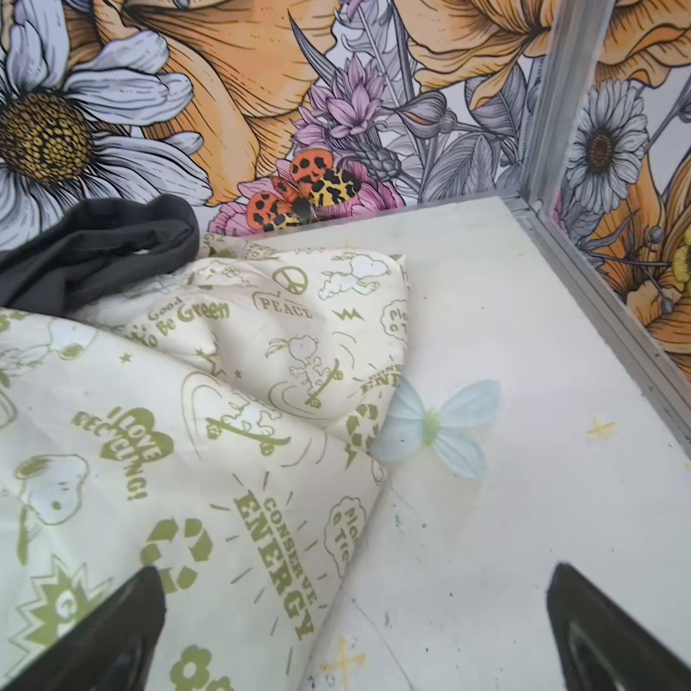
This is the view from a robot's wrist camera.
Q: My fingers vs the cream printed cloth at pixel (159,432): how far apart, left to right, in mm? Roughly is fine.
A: left 101 millimeters
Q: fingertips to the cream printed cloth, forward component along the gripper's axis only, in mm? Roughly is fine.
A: 108 millimeters
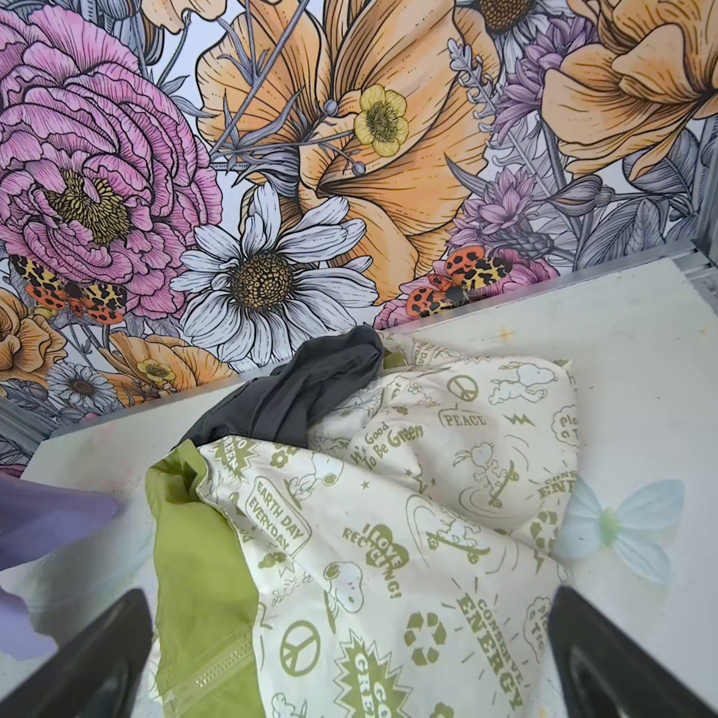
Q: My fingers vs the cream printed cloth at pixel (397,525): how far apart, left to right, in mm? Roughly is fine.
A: right 41 millimeters
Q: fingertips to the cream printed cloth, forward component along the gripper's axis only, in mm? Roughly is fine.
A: 171 millimeters
